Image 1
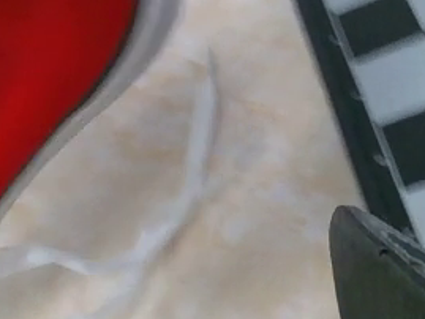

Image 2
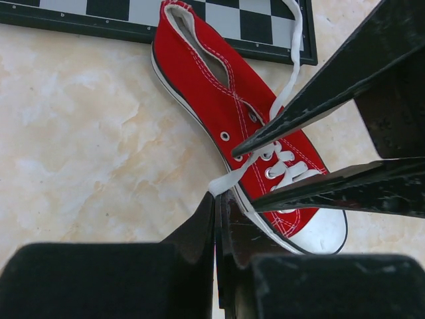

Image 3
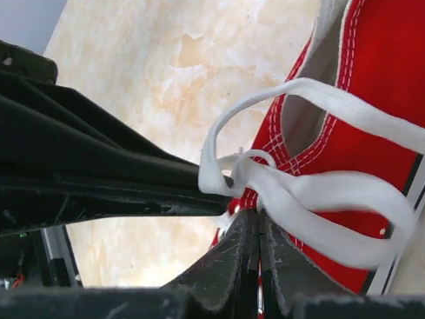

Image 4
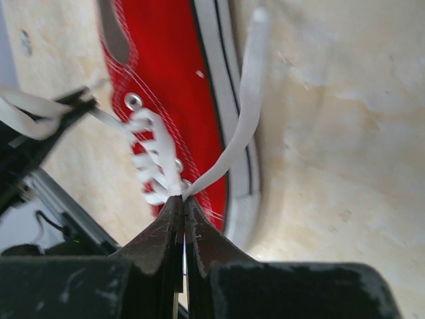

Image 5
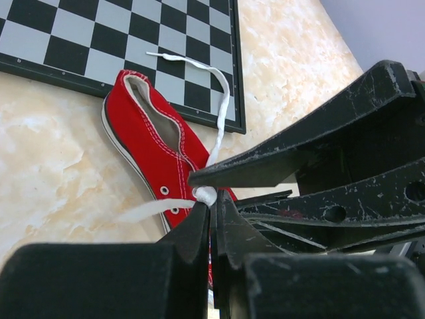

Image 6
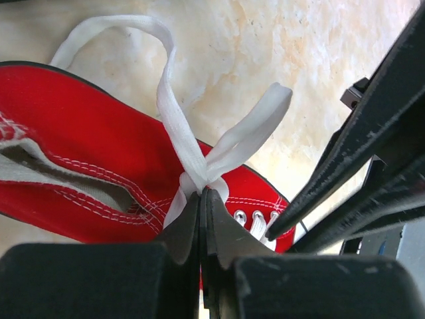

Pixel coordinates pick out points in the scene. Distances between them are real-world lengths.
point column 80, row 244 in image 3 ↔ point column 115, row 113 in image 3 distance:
5.5 inches.
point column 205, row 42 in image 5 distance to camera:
15.1 inches.
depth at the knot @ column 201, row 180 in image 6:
5.2 inches.
